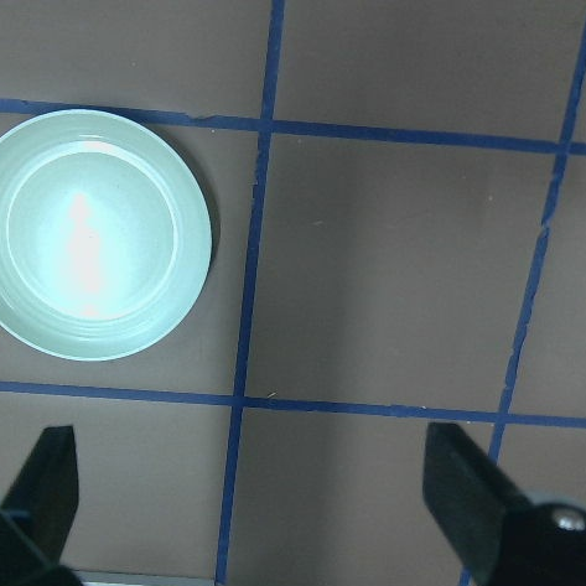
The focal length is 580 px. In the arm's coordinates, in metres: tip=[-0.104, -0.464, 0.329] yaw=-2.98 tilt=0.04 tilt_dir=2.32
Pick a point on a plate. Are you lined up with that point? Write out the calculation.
Plate: pixel (87, 234)
Where the gripper would land: (222, 247)
Offset right in the picture ≈ -0.109 m
Offset up in the picture ≈ 0.014 m
Picture right, in the arm's axes = (cos(yaw), sin(yaw)) = (cos(-2.98), sin(-2.98)) = (-0.987, -0.161)
Picture up, in the arm's axes = (-sin(yaw), cos(yaw)) = (0.161, -0.987)
Move = offset right × picture right + offset up × picture up = -0.109 × (-0.987, -0.161) + 0.014 × (0.161, -0.987) = (0.110, 0.004) m
Target = tip + move = (-0.104, -0.464) + (0.110, 0.004) = (0.006, -0.460) m
Distance to move = √(0.110² + 0.004²) = 0.110 m
Lined up (within 0.02 m)? 0.110 ≥ 0.02, so no
